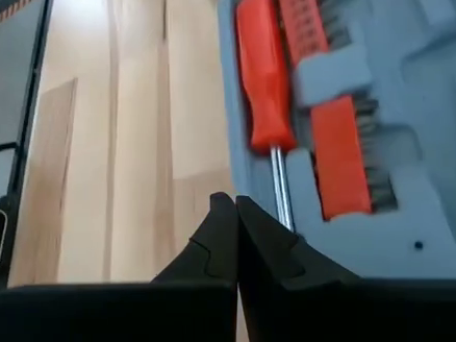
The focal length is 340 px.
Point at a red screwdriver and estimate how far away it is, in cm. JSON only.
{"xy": [263, 69], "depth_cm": 15.4}
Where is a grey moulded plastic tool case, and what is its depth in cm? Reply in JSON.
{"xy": [439, 56], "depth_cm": 12.9}
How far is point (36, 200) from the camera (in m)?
0.245
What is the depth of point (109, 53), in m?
0.263
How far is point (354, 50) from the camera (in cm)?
14.0
